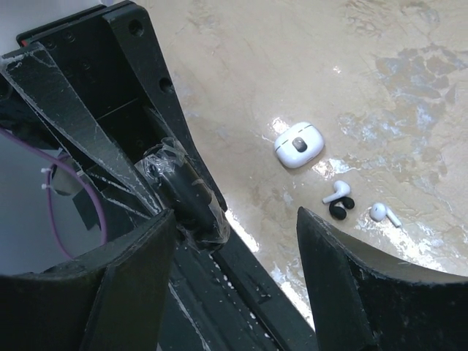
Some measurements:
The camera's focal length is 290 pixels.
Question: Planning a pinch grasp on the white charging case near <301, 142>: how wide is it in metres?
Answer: My estimate is 0.053 m.

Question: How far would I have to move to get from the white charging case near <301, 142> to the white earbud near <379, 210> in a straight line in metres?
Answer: Around 0.106 m.

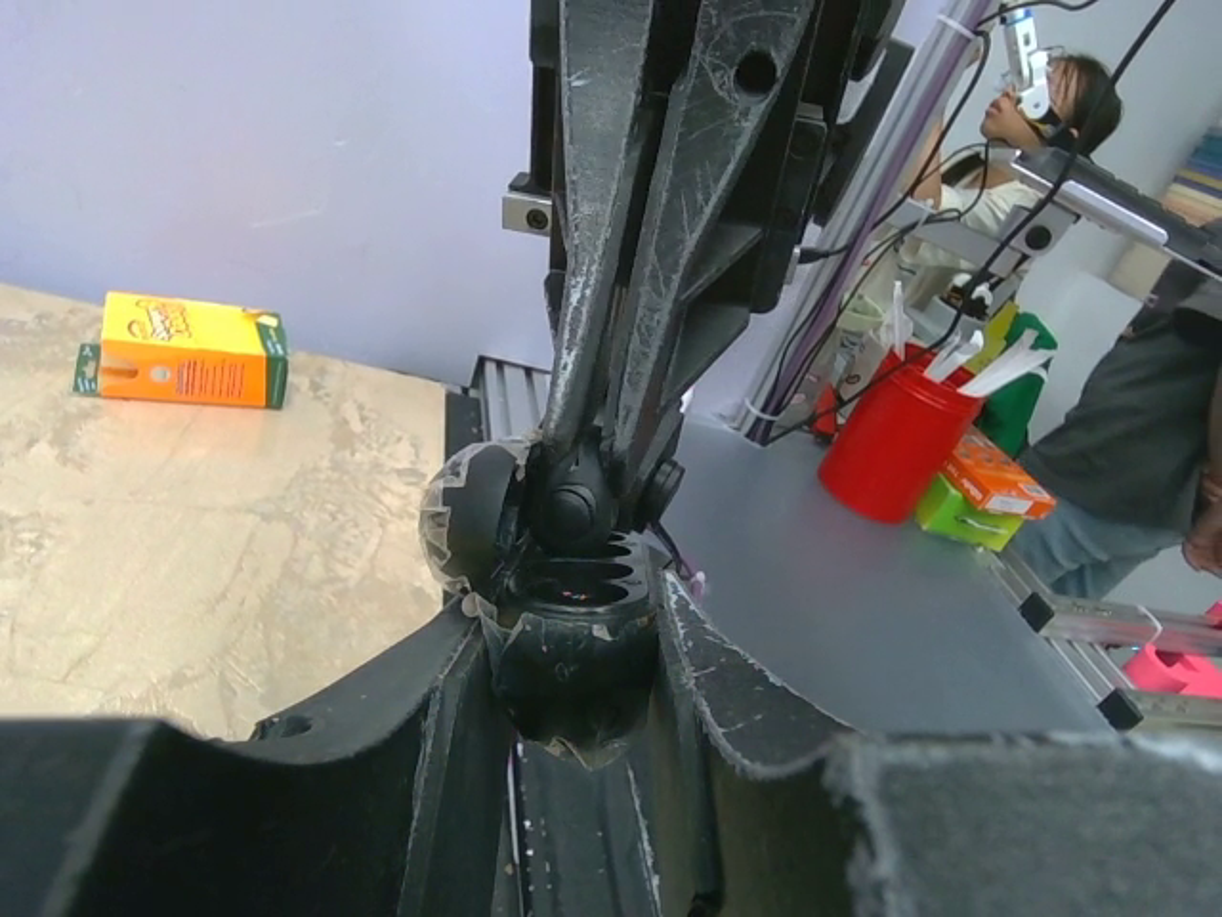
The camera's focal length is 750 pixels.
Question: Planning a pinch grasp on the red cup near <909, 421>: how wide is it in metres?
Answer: My estimate is 0.098 m.

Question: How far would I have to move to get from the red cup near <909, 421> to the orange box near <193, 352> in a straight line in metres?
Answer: Around 0.603 m.

